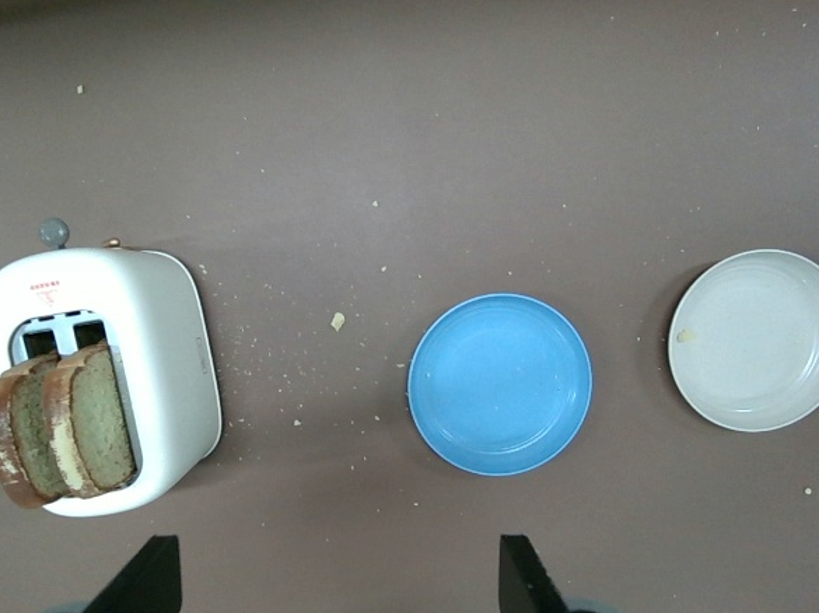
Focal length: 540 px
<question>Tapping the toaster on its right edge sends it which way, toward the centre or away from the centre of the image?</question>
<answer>away from the centre</answer>
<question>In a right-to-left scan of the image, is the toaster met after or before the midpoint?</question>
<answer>after</answer>
